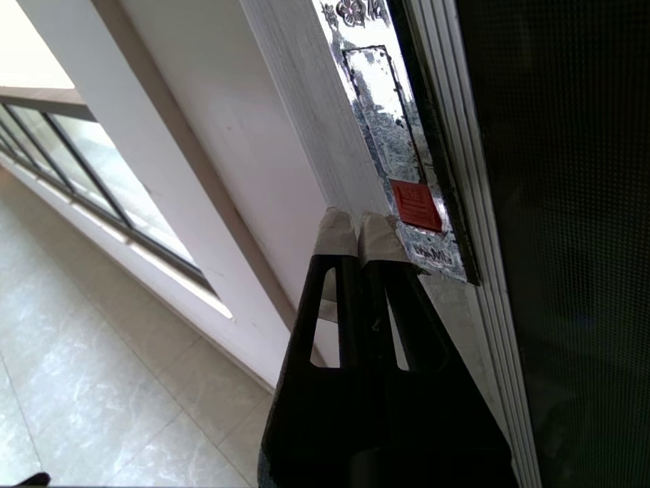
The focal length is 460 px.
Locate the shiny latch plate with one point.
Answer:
(389, 128)

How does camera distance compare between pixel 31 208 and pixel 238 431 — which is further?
pixel 31 208

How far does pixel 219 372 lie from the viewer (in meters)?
2.031

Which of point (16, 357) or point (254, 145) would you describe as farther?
point (16, 357)

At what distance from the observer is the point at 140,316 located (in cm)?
247.7

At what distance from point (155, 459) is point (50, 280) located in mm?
1865

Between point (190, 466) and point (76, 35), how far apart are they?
5.088 feet

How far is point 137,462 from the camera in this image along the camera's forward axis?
182.4 centimetres

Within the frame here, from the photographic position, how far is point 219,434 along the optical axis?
1.807 metres

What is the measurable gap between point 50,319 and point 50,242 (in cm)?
100.3

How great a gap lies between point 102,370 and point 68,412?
0.231m

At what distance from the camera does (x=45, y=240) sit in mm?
3565

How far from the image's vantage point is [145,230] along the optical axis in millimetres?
1963

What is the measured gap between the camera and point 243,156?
688 mm

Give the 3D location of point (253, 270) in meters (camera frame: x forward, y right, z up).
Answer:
(0.923, -0.145, -0.053)

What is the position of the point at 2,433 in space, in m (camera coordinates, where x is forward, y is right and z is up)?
(2.198, -1.576, -0.924)

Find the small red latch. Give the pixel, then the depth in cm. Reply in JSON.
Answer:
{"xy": [417, 205], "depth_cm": 13.5}

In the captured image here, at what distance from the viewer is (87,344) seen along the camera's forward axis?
96.84 inches

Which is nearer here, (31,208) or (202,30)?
(202,30)
